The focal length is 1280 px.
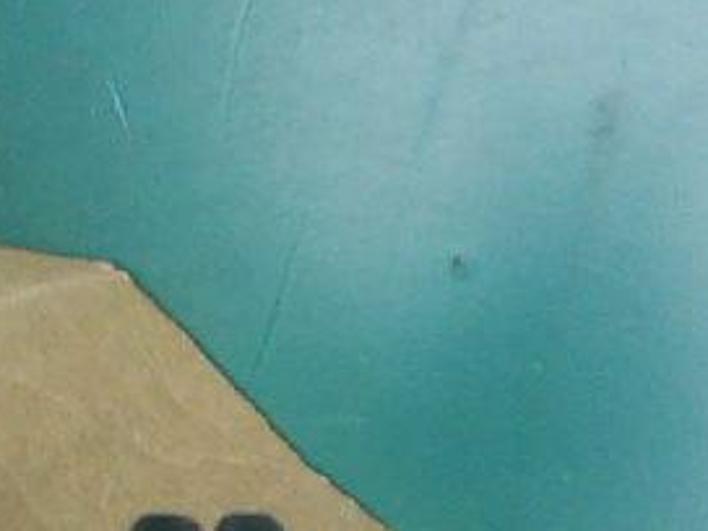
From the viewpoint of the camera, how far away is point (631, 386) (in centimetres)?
24.5

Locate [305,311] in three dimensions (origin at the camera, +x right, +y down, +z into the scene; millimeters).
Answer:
(-9, 9, 254)

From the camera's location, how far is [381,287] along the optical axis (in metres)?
0.251

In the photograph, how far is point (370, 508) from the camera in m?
0.255

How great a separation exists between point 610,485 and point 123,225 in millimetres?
106

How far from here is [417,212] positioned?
9.81 inches

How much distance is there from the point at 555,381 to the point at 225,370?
64 mm

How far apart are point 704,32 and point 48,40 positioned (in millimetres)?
125

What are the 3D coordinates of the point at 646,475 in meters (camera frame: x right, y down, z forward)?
(0.053, 0.038, 0.245)

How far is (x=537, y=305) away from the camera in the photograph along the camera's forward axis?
24.7 cm

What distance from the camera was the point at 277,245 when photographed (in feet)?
0.834

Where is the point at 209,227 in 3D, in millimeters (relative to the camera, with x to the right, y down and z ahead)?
(-29, -8, 256)

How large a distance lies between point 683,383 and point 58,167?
128 mm

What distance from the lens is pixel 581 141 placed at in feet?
0.799

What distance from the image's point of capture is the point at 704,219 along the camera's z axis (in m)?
0.241

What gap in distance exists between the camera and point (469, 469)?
0.824 feet

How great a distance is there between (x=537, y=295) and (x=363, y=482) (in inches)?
1.96
